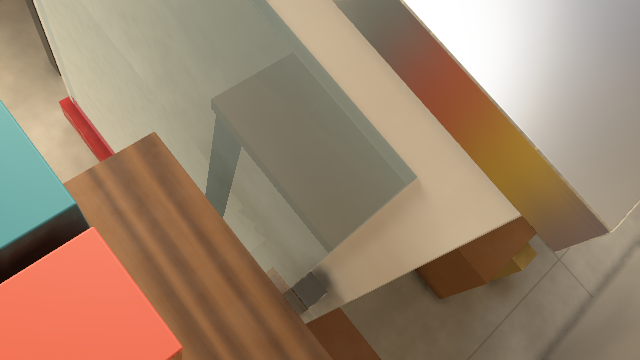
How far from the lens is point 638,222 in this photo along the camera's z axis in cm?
234.5

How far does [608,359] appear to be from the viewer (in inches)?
65.03

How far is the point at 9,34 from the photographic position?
1.933 meters

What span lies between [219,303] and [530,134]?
21.21 inches

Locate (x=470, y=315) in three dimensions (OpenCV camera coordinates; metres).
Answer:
(0.575, 0.518, 1.980)

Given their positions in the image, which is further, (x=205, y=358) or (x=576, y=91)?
(x=205, y=358)

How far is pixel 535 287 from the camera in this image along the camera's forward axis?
209.4 cm

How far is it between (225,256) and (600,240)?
2.035 m

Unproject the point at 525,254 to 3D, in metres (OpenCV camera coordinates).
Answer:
(0.746, 0.271, 1.881)

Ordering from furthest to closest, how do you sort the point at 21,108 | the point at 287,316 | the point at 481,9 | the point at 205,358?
the point at 21,108
the point at 287,316
the point at 205,358
the point at 481,9

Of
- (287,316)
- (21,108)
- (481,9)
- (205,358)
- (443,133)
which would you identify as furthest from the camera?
(21,108)

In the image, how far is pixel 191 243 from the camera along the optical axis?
29.31 inches

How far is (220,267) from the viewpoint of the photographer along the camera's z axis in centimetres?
74.2

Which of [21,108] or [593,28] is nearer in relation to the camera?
[593,28]

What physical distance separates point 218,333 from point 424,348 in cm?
135.1

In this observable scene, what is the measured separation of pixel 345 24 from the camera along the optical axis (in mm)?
404

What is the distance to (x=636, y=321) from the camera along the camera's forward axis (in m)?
1.731

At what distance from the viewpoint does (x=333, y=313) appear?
142.7cm

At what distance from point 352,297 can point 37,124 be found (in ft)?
5.143

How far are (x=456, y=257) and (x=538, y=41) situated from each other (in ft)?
4.818

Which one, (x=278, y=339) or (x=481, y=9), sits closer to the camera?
(x=481, y=9)

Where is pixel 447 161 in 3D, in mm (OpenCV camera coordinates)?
(99, -14, 402)

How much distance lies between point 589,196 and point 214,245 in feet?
1.833
